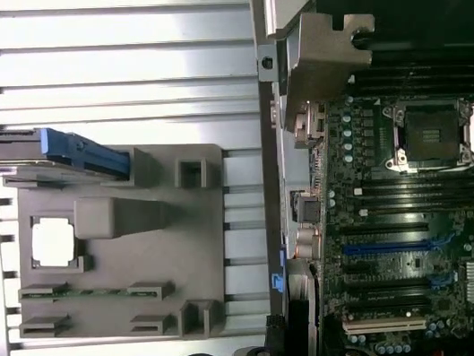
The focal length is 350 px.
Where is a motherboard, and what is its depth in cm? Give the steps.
Pixel: (436, 178)
Opposite edges: (435, 66), (444, 336)
Size in the image = √((444 − 435)² + (336 − 66)²) = 270 px
Real size ≈ 28.9 cm
Depth = focal length × real size / size in the image = 350 × 28.9 / 270 = 37.5 cm
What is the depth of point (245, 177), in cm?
39.1
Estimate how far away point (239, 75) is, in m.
0.39
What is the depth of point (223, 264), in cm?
38.8
